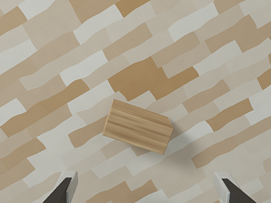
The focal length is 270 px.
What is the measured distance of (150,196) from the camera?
9.17 inches

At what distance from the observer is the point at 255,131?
222mm

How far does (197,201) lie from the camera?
0.23 meters

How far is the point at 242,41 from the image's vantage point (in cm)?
20.5

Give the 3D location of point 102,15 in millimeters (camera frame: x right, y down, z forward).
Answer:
(-24, -63, 199)

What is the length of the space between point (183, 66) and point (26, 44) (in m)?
0.12

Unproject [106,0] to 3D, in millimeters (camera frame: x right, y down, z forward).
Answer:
(-21, -73, 196)

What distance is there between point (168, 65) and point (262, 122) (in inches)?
3.52

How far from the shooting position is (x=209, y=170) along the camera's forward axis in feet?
0.75

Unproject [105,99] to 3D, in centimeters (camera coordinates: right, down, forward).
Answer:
(-2.3, -0.1, 21.3)

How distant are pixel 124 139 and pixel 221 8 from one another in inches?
4.69

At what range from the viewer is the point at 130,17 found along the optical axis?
0.20 m

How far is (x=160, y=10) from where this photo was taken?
199 mm

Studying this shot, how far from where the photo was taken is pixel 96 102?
213 millimetres

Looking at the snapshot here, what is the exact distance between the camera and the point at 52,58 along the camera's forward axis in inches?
8.06
